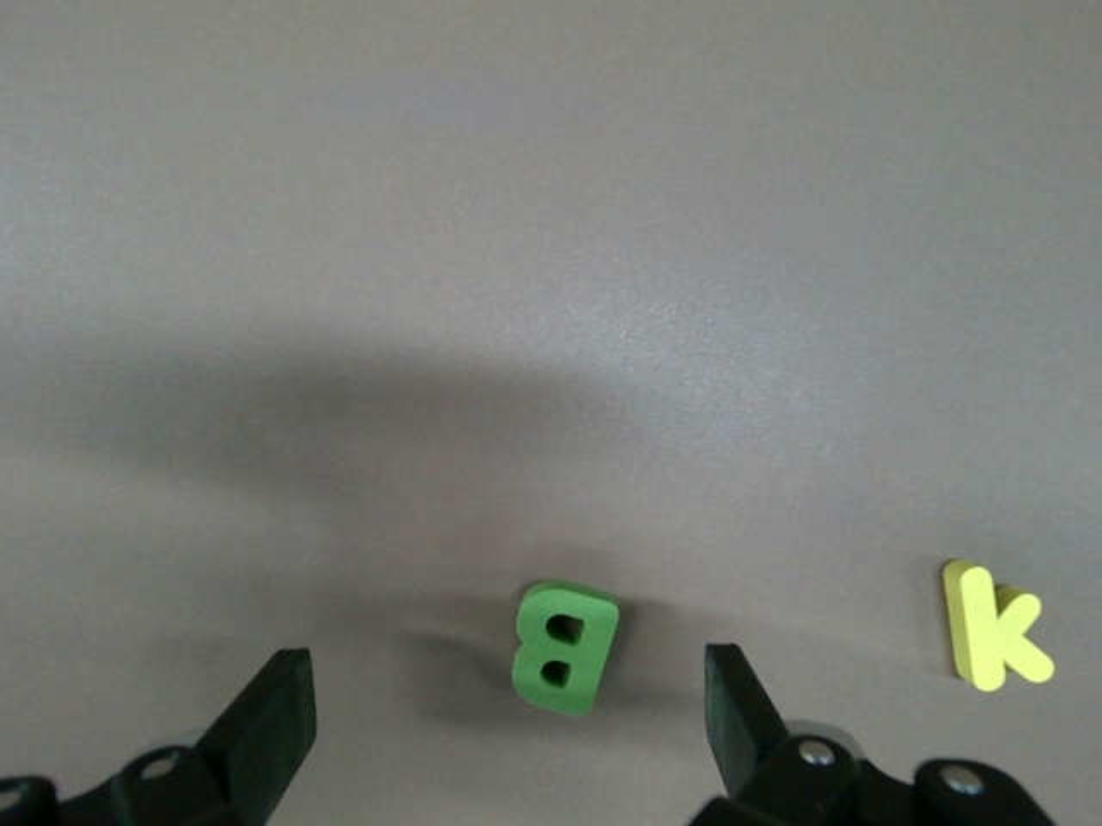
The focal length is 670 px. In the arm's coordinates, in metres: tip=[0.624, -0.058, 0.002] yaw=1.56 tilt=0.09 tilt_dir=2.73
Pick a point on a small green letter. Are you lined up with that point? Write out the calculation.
Small green letter: at (569, 620)
Spot straight below the gripper: (510, 652)
Offset right in the image ≈ 0.015 m
Offset up in the image ≈ 0.006 m
Image right, in the arm's axes = (cos(yaw), sin(yaw)) = (cos(1.56), sin(1.56)) = (0.011, 1.000)
Image up, in the arm's axes = (-sin(yaw), cos(yaw)) = (-1.000, 0.011)
Move = offset right × image right + offset up × image up = 0.015 × (0.011, 1.000) + 0.006 × (-1.000, 0.011) = (-0.006, 0.015) m
Goal = tip + move = (0.624, -0.058) + (-0.006, 0.015) = (0.618, -0.043) m
Distance to move = √((-0.006)² + 0.015²) = 0.016 m
Lined up (within 0.02 m)? 0.016 < 0.02, so yes
